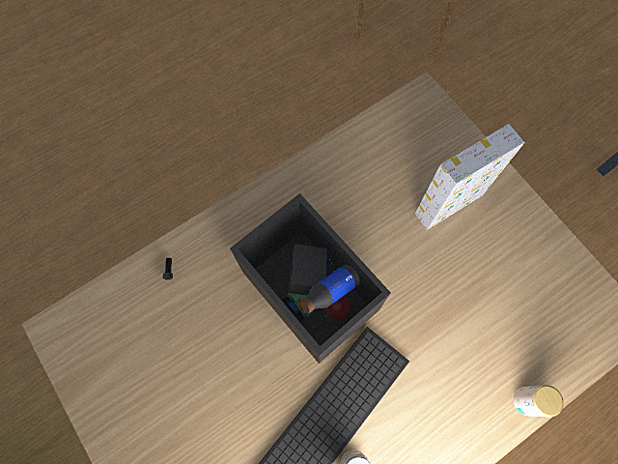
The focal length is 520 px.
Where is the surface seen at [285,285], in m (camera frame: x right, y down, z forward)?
(-0.061, 0.137, 1.319)

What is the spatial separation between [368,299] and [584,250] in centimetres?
59.2

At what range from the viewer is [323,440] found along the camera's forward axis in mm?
1189

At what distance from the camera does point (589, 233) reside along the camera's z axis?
219.4 centimetres

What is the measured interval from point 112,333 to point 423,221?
843 millimetres

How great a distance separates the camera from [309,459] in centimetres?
117.9

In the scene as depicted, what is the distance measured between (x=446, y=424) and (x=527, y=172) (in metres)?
1.444

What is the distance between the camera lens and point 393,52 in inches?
98.28

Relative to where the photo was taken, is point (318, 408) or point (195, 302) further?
point (195, 302)

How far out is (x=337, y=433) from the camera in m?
1.193

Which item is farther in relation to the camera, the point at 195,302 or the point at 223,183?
the point at 223,183

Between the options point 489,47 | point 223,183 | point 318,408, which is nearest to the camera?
point 318,408

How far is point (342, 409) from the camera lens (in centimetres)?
121.0

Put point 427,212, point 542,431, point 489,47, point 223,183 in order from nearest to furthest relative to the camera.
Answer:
1. point 427,212
2. point 542,431
3. point 223,183
4. point 489,47

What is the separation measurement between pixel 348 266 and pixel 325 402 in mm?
340

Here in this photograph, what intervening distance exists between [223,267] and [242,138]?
1.145 m

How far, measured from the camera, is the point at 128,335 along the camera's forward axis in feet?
4.223

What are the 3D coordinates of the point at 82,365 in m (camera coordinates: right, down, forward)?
(-0.556, 0.328, 1.265)

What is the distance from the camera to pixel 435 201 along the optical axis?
121.8 cm

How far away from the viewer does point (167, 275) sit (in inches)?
51.55

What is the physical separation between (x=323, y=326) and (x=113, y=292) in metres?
0.546

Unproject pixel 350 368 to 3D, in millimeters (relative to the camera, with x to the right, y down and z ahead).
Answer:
(99, 328, 1239)
